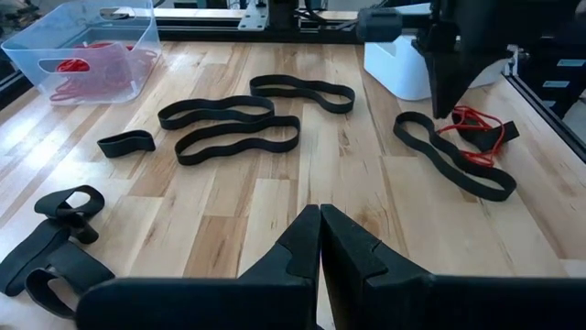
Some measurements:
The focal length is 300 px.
[INFO] the surface at (429, 138) depth value: 35.3 cm
[INFO] the surface at (198, 116) camera depth: 37.7 cm
[INFO] farther item, the surface at (554, 172) vs the surface at (559, 258): the surface at (554, 172)
[INFO] the surface at (282, 144) camera range: 33.3 cm
